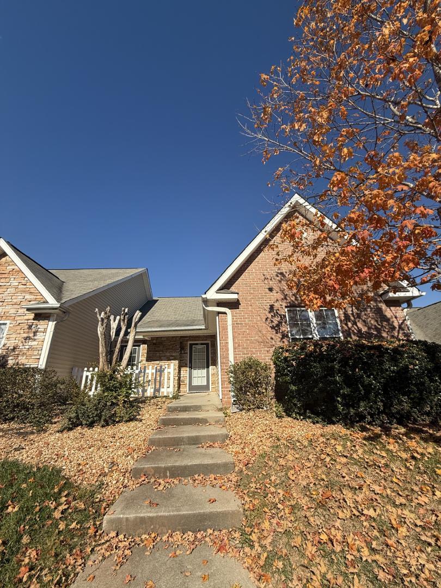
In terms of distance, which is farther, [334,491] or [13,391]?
[13,391]

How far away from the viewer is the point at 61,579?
2654 millimetres

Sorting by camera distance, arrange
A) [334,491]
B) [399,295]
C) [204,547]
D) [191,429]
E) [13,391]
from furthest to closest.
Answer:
[399,295]
[13,391]
[191,429]
[334,491]
[204,547]

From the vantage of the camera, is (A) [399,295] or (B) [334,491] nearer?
(B) [334,491]

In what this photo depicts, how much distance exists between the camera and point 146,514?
3311 mm

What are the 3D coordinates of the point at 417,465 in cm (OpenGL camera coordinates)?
(324, -282, -405)

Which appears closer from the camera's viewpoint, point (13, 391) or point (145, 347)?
point (13, 391)

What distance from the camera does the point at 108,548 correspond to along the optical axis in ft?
9.90

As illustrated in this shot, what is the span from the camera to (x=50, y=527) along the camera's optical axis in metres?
3.25

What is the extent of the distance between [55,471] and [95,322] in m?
9.83

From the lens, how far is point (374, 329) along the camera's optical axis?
886 centimetres

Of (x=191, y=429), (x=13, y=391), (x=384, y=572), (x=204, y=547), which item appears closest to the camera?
(x=384, y=572)

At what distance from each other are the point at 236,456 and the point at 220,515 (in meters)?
1.43

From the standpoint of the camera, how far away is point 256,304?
897 centimetres

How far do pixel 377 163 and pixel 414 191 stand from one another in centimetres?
122

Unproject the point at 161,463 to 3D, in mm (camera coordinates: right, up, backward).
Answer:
(-1067, -3054, -4445)

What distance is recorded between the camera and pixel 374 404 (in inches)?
226

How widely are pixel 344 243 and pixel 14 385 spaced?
33.7ft

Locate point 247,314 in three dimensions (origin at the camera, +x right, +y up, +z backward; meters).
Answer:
(0.98, -0.75, -8.80)

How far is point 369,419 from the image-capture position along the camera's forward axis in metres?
5.72

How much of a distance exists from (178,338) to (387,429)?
31.8 feet

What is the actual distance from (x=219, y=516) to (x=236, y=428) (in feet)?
8.79

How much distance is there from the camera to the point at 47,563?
279 centimetres
